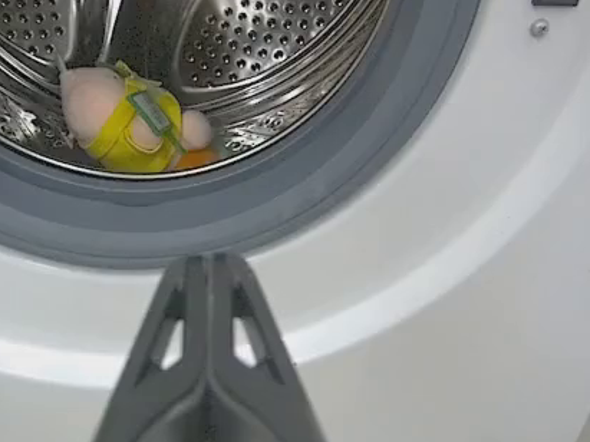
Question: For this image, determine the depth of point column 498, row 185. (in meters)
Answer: 0.402 meters from the camera.

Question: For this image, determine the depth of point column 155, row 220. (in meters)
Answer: 0.417 meters from the camera.

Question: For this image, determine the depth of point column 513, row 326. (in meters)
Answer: 0.441 meters from the camera.

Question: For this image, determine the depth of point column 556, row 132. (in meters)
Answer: 0.385 meters from the camera.

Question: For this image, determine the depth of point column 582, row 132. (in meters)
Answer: 0.376 meters from the camera.

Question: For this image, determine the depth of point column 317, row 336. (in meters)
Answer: 0.442 meters from the camera.

